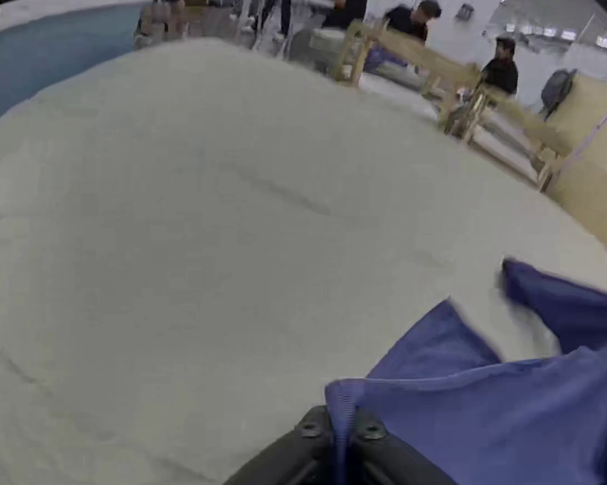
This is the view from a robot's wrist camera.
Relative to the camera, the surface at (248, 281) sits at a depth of 12.1 inches.
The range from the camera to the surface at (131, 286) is 10.4 inches.
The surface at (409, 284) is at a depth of 14.7 inches.
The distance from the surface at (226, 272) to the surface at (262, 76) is 25.4 inches.
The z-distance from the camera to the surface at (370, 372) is 10.8 inches.
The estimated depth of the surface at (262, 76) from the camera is 29.7 inches.
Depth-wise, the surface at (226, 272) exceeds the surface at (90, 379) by 4.4 inches.
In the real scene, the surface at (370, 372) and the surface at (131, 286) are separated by 9.3 inches, point to point.
